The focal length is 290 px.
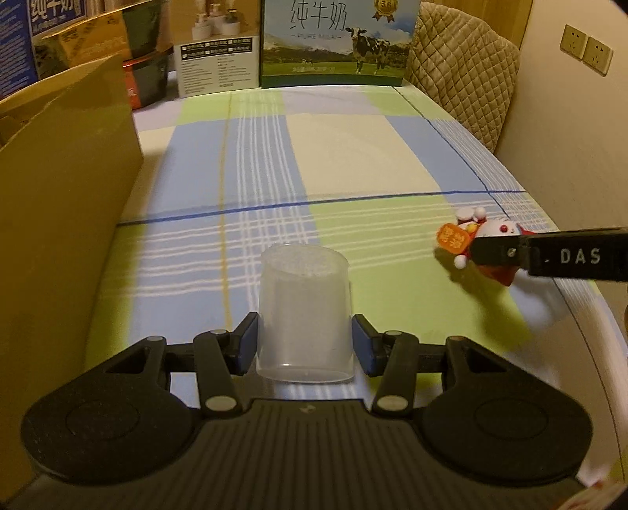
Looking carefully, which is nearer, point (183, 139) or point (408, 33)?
point (183, 139)

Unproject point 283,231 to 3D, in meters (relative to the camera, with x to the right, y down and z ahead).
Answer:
(-0.019, -0.013, 0.232)

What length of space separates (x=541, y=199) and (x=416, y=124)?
61.3 cm

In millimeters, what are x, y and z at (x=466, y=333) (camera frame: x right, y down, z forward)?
(114, 61, 181)

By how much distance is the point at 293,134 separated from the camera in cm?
32.9

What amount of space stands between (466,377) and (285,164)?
0.262 m

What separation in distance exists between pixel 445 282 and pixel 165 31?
0.499m

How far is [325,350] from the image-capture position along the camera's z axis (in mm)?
129

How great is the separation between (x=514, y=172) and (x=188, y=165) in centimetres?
92.9

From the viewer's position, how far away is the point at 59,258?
0.422 feet

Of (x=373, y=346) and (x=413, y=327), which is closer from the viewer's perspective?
(x=373, y=346)

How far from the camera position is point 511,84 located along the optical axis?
58.1cm

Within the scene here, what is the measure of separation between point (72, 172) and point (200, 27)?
317 millimetres

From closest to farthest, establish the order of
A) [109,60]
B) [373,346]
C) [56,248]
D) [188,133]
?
[373,346]
[56,248]
[109,60]
[188,133]

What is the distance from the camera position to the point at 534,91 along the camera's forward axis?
57.4cm

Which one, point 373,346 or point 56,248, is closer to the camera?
point 373,346

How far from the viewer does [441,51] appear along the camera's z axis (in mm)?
509

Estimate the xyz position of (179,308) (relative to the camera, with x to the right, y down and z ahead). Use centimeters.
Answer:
(-8.6, 4.1, 18.0)

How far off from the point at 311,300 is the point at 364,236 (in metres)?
0.109

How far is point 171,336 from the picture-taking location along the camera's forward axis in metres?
0.166

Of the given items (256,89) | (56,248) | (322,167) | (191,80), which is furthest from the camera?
(256,89)

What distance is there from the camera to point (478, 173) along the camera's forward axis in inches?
12.56

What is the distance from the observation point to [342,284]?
5.97 inches
